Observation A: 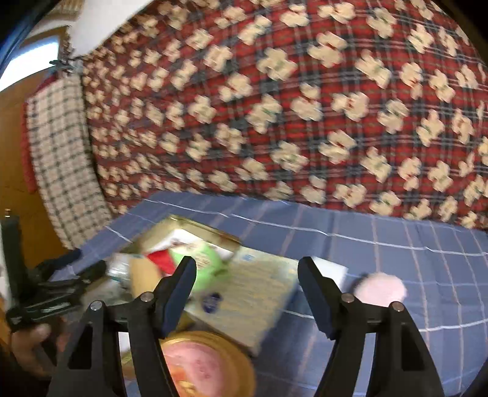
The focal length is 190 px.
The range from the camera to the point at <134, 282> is 199 mm.
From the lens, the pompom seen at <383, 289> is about 177 mm away.
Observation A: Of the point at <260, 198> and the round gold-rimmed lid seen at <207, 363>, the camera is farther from the point at <260, 198>.
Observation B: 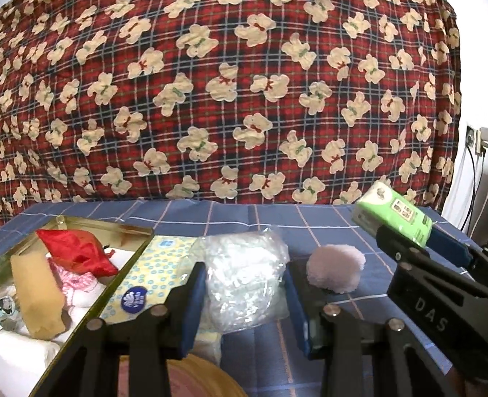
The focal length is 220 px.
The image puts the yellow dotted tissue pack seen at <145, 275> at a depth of 167 mm.
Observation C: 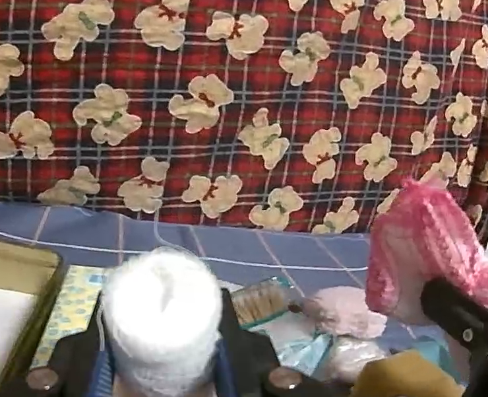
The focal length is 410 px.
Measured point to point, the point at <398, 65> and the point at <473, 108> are 193 mm apart.
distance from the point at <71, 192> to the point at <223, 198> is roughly 195 mm
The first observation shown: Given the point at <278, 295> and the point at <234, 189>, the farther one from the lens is the point at <234, 189>.
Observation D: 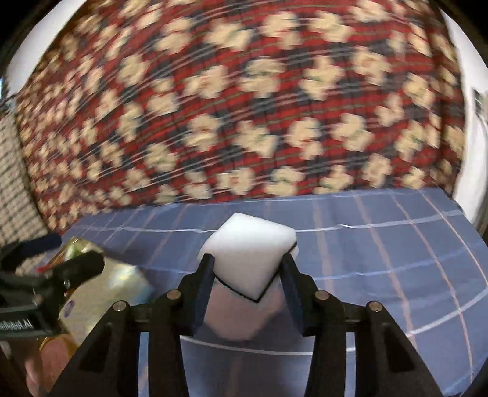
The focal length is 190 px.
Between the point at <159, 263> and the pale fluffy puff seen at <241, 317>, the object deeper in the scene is the point at <159, 263>.
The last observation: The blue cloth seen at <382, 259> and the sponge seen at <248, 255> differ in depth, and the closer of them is the sponge.
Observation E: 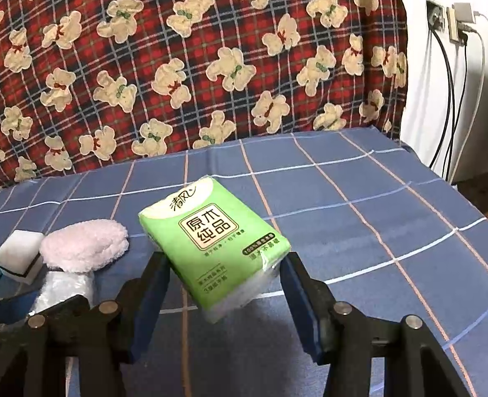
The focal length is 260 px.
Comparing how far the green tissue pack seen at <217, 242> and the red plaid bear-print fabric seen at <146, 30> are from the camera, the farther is the red plaid bear-print fabric.
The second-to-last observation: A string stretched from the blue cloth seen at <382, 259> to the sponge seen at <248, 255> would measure 196 mm.
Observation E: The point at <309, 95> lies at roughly 402 mm from the camera.
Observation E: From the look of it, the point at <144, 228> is 127 mm from the camera.
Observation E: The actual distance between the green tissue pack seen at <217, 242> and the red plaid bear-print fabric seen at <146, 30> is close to 348 mm.
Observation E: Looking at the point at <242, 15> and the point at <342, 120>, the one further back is the point at <342, 120>.
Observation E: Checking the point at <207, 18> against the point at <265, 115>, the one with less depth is the point at <207, 18>.
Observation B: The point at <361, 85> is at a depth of 399 mm.
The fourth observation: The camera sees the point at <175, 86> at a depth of 268 mm.
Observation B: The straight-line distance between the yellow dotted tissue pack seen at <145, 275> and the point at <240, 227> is 217 mm.
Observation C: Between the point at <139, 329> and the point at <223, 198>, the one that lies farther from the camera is the point at <223, 198>.
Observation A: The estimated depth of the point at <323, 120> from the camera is 321 mm.
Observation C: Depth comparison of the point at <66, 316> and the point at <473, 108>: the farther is the point at <473, 108>.
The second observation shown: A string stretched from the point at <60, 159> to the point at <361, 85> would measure 714 mm.
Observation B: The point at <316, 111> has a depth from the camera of 418 mm.
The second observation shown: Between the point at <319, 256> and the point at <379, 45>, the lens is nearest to the point at <319, 256>.
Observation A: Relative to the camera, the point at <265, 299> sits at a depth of 188 mm.
